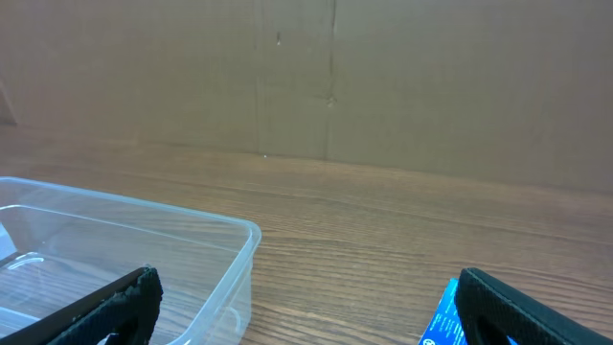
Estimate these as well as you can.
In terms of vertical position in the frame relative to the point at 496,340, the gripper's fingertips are further up.
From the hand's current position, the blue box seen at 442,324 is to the right.
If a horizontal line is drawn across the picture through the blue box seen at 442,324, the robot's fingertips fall above it.
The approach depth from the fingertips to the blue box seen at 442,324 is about 12 cm.
